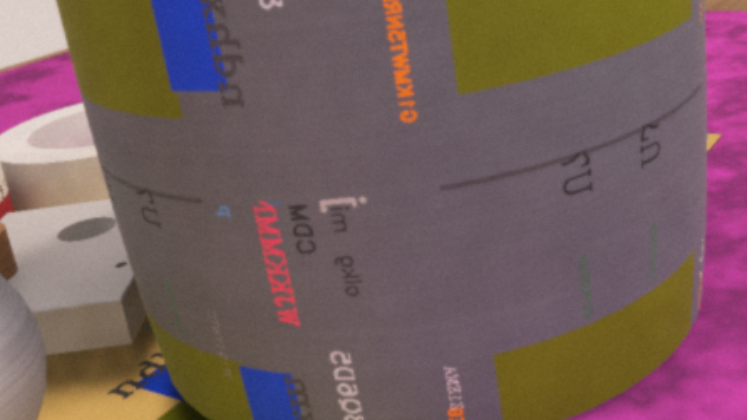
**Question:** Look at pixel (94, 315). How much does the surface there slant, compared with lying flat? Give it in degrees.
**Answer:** 90

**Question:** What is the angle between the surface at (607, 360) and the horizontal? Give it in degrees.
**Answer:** 85

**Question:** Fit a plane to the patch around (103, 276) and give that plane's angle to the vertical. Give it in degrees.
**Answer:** 90

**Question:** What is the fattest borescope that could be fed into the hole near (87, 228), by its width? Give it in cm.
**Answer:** 2

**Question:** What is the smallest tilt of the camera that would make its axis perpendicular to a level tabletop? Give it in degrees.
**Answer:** 68

